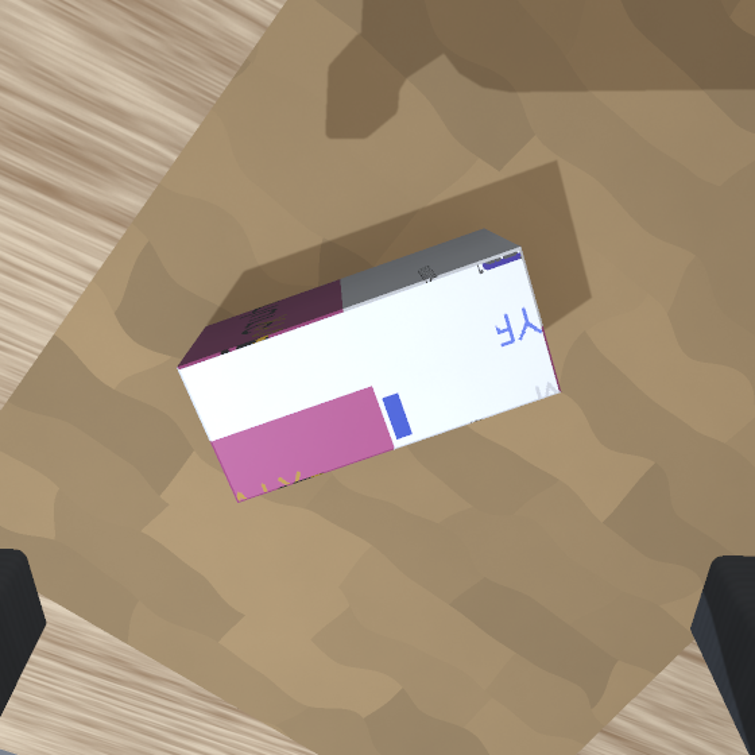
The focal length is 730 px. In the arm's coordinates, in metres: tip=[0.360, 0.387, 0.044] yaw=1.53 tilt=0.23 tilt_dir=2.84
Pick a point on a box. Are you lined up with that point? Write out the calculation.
Box: at (370, 363)
Spot straight below the gripper: (349, 370)
Gap right in the picture ≈ 0.007 m
Gap up in the picture ≈ 0.002 m
Picture right, in the arm's axes = (cos(yaw), sin(yaw)) = (cos(1.53), sin(1.53)) = (0.041, 0.999)
Picture up, in the arm's axes = (-sin(yaw), cos(yaw)) = (-0.999, 0.041)
Move = gap right * picture right + gap up * picture up = 0.007 * (0.041, 0.999) + 0.002 * (-0.999, 0.041) = (-0.002, 0.007) m
Target = tip + move = (0.360, 0.387) + (-0.002, 0.007) = (0.358, 0.394) m
Length of the move = sqrt((-0.002)^2 + 0.007^2) = 0.007 m
Lined up (within 0.02 m)? 0.007 < 0.02, so yes
